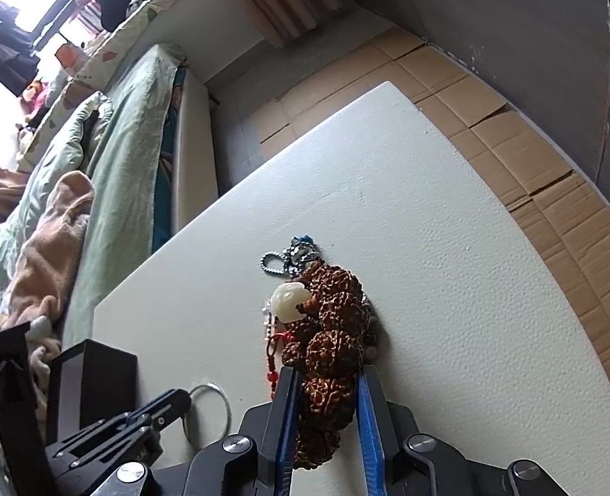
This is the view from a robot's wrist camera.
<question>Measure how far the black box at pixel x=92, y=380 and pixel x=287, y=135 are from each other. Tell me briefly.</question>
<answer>Just about 1.014 m.</answer>
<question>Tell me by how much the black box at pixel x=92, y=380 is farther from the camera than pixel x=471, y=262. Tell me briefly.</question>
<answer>Roughly 0.078 m.</answer>
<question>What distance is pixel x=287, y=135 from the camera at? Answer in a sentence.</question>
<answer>It's about 1.129 m away.</answer>
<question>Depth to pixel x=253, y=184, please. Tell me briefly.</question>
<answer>Maybe 0.313 m.</answer>
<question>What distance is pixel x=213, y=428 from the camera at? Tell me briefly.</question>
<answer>Roughly 0.218 m from the viewpoint.</answer>
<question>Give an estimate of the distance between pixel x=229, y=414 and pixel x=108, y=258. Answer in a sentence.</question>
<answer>That's roughly 0.388 m.</answer>
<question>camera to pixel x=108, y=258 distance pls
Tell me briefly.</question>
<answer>Around 0.488 m.</answer>
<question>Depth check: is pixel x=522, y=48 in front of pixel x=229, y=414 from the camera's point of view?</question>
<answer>no</answer>
